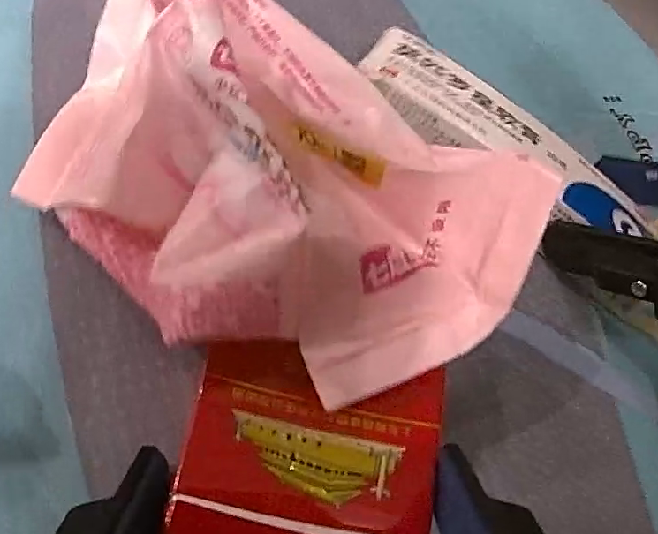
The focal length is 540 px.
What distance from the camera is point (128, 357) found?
12.6 cm

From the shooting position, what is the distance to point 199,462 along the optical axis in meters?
0.099

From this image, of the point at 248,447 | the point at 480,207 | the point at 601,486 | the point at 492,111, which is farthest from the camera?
the point at 492,111

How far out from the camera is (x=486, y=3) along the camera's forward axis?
272 mm

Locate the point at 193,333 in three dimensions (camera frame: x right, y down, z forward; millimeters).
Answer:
(-29, 14, 113)

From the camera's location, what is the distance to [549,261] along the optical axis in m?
0.186

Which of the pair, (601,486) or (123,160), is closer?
(123,160)

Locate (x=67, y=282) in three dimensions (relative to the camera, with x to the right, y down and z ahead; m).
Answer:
(-0.068, 0.003, 0.130)

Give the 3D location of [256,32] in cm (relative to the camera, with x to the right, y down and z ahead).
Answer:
(-1.6, -5.4, 11.5)

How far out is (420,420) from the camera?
111mm

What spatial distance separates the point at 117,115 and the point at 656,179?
7.23 inches

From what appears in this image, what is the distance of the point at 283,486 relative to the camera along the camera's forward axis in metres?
0.099

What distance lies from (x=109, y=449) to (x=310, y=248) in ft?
0.219

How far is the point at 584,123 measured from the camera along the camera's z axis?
0.244 metres

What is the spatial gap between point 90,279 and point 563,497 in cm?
15.1

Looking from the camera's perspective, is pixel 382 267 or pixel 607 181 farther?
pixel 607 181

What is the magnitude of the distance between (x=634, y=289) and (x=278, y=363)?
107mm

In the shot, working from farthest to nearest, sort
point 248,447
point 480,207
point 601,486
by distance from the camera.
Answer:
point 601,486, point 480,207, point 248,447

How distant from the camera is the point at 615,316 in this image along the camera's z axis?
7.33 inches

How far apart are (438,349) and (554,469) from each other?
0.073 m

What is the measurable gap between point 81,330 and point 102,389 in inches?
0.64

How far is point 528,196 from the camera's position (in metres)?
0.125

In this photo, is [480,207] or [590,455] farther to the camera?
[590,455]
